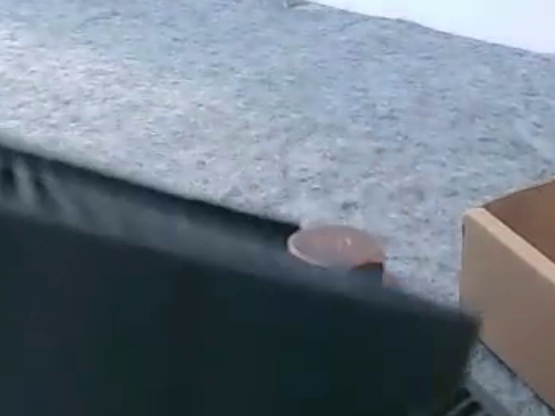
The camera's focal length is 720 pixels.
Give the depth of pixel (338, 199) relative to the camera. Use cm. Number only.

28.7

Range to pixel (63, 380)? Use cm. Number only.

7.1

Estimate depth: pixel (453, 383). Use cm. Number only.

10.4

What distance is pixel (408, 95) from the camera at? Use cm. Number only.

37.6

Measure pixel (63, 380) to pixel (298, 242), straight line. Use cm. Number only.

4.5

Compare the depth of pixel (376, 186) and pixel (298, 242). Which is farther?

pixel (376, 186)

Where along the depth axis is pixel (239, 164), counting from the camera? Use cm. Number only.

31.6

